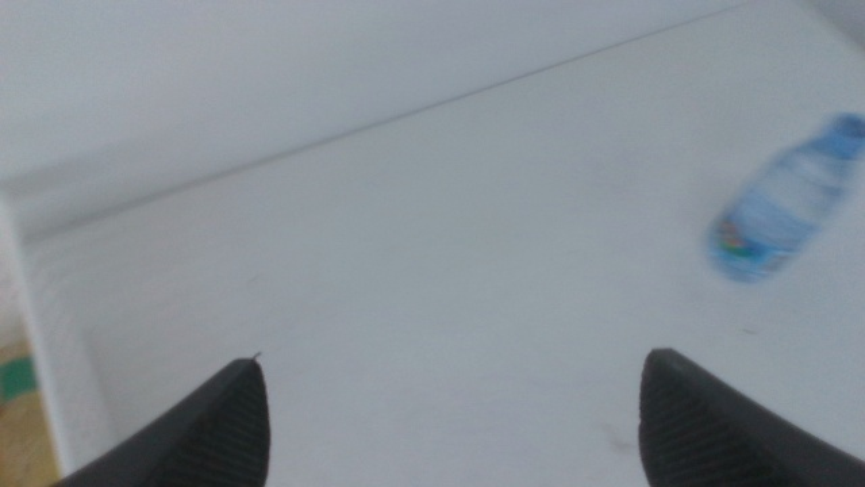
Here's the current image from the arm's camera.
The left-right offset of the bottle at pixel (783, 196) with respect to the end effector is 24.4 cm right.
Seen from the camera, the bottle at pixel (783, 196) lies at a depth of 43.5 cm.
